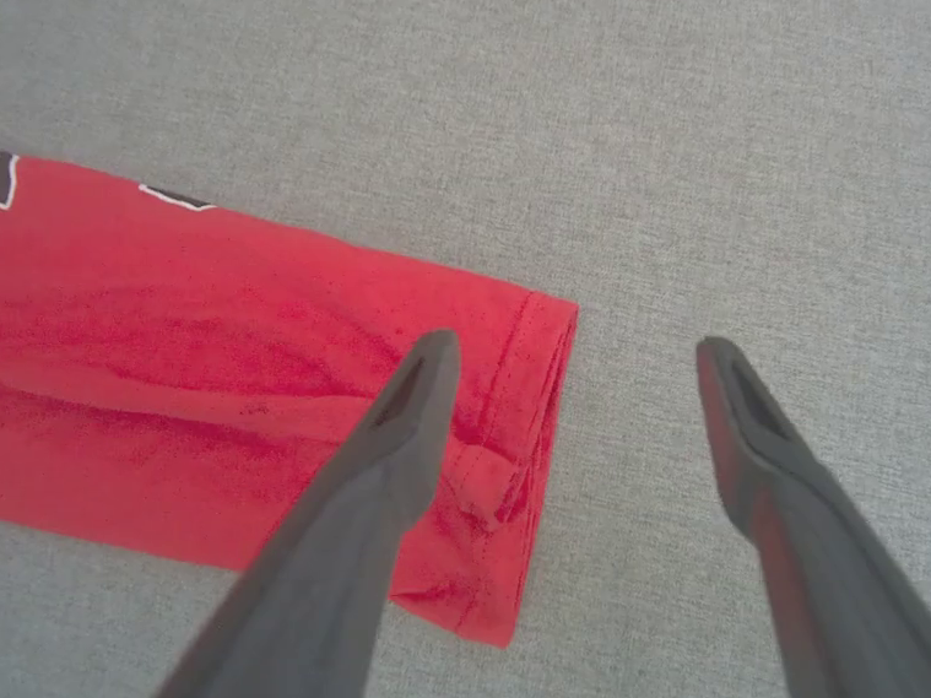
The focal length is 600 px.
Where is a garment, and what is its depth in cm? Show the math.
Location: (88, 355)
Opposite edges: (95, 540), (183, 197)
Span in pixels = √((183 − 95)² + (540 − 197)²) = 354 px
Real span ≈ 12.6 cm
Depth = focal length × real span ÷ span in pixels = 600 × 12.6 ÷ 354 = 21.4 cm
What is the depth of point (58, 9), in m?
0.27
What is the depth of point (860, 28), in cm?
26.1
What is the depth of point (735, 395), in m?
0.10
